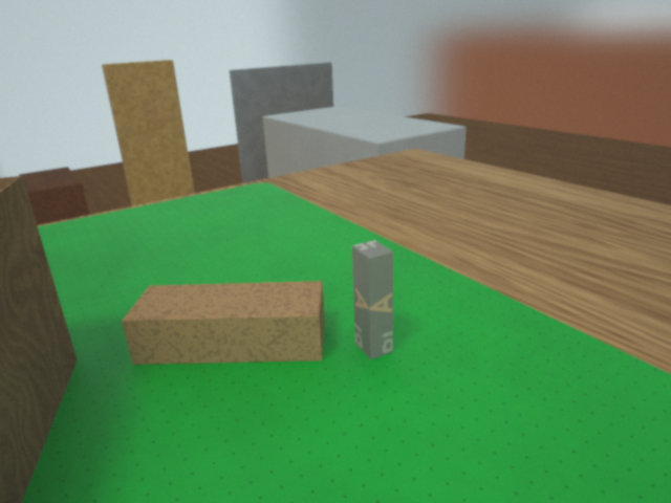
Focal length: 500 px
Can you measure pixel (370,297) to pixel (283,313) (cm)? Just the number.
4.9
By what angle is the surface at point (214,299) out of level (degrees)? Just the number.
0
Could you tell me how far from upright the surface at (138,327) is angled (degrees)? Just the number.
0
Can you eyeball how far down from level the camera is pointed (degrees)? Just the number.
24
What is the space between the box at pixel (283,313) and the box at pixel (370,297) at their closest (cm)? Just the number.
1.9
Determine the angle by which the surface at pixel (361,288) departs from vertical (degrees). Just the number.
0
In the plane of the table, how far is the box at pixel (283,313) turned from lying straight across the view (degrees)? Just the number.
1
